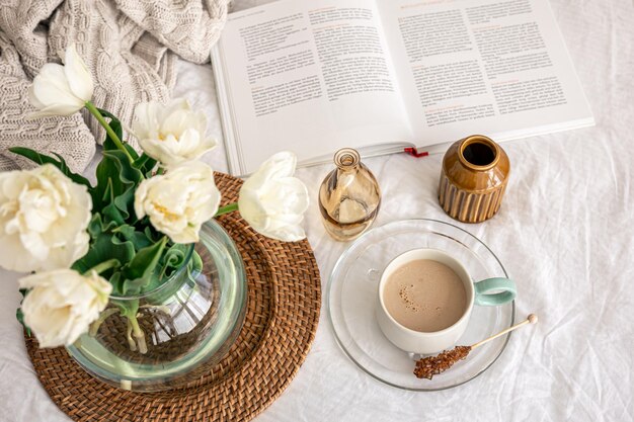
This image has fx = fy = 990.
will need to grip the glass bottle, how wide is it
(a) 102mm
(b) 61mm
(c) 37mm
b
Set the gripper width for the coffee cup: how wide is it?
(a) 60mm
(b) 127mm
b
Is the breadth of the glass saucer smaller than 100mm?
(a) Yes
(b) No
b
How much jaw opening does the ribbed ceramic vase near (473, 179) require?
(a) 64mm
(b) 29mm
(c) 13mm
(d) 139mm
a
